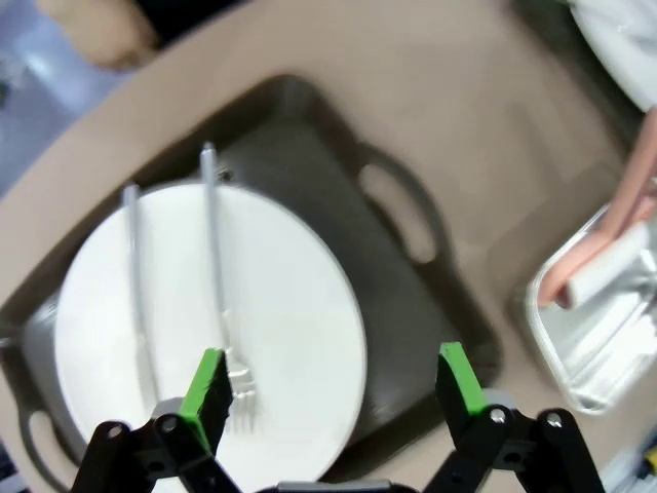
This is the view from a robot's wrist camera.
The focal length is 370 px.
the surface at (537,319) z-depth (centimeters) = 21.5
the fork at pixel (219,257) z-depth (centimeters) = 25.8
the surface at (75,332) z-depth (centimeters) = 25.8
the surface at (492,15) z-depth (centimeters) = 29.9
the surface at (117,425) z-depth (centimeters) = 8.7
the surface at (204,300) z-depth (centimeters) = 26.0
